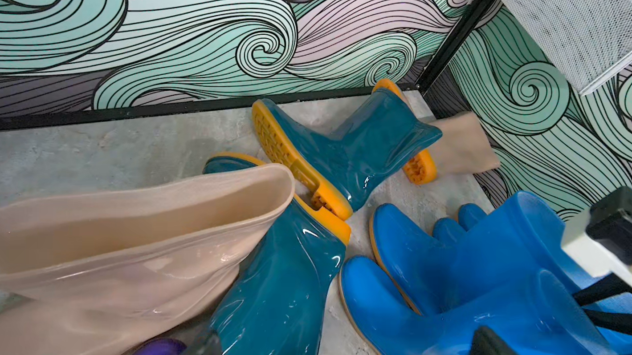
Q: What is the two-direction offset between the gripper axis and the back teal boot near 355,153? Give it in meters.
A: 0.014 metres to the right, 0.133 metres down
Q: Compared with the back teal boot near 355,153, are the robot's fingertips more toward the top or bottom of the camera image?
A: bottom
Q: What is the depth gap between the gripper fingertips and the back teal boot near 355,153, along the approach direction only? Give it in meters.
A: 0.421 metres
